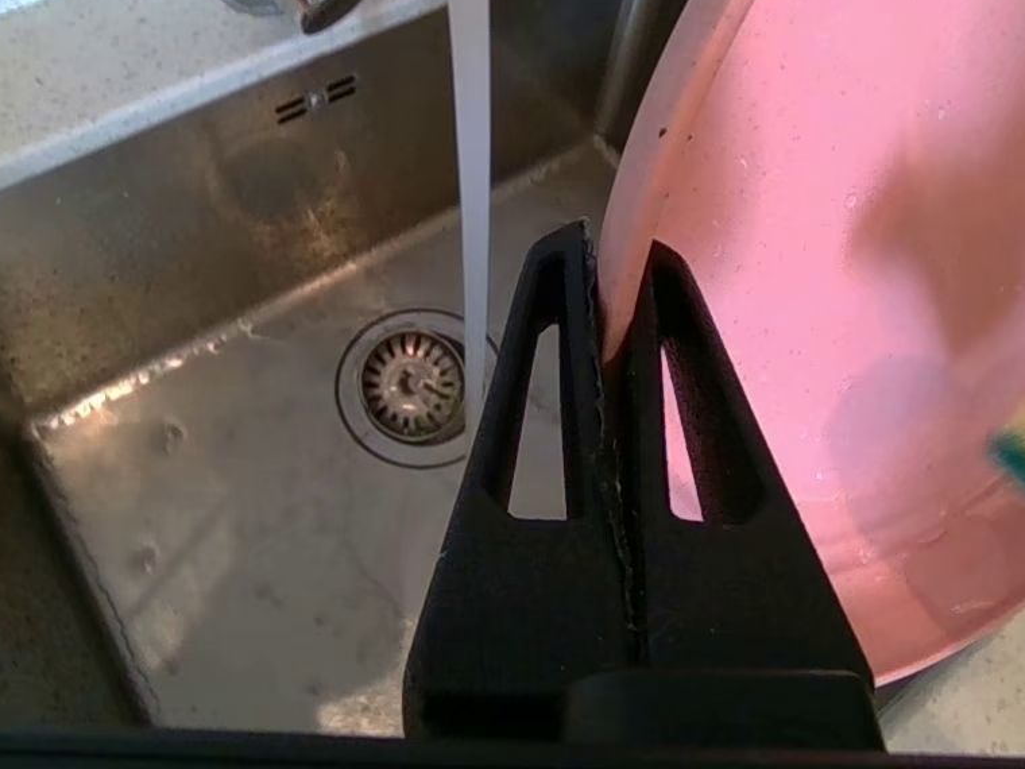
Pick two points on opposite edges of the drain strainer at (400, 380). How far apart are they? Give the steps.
Actual span ≈ 11.5 cm
Edge pixels: (399, 312), (402, 464)
Span in the image = √((402 − 399)² + (464 − 312)²) = 152 px
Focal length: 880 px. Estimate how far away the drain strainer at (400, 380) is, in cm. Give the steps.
Distance from the camera = focal length × actual span / span in the image = 880 × 11.5 / 152 = 66.6 cm
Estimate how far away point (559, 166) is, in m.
0.738
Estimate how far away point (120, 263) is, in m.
0.520
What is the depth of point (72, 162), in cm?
43.6
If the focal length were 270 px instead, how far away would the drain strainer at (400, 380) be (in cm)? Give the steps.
Distance from the camera = focal length × actual span / span in the image = 270 × 11.5 / 152 = 20.4 cm
